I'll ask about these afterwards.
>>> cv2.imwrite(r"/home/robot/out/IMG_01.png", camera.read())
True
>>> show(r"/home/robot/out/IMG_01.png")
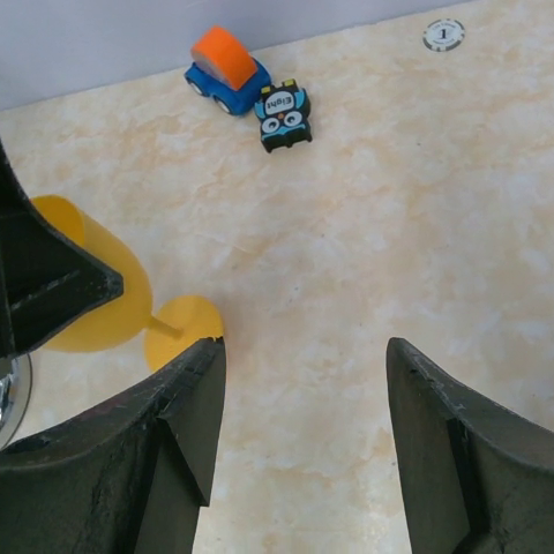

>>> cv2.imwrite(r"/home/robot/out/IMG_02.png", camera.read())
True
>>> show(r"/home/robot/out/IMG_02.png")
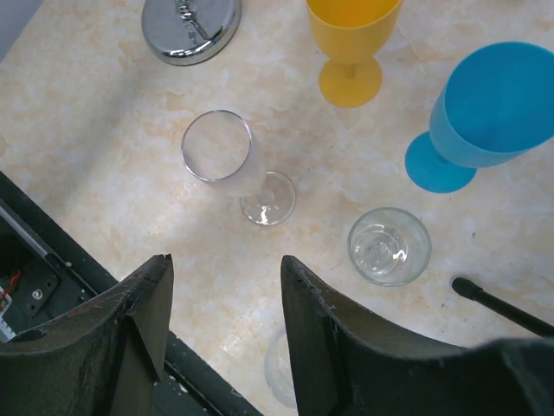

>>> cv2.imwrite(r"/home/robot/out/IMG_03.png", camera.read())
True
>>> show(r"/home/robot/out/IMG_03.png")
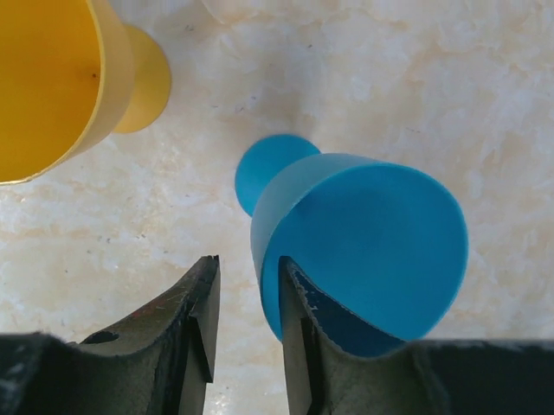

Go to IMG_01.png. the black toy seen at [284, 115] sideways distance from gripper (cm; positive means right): -2.5
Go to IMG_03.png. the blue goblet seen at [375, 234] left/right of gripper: right
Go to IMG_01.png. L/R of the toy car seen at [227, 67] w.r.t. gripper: left
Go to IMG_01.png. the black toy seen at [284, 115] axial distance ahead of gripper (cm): 35.9
